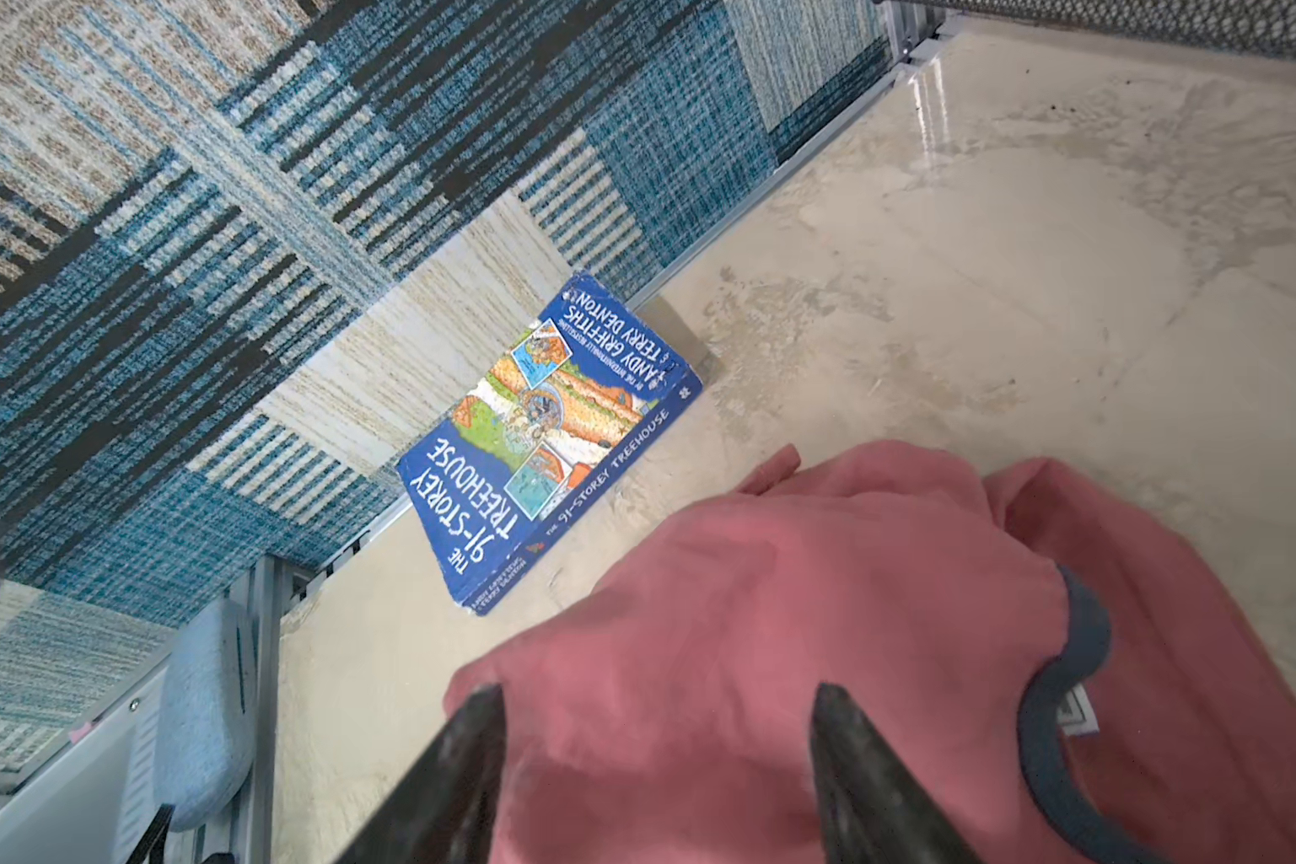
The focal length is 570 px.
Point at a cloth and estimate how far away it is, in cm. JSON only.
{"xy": [820, 599], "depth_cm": 18.2}
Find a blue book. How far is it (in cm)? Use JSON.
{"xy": [548, 441], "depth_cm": 37.5}
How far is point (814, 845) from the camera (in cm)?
14.6
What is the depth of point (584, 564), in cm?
34.2
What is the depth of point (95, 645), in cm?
48.1
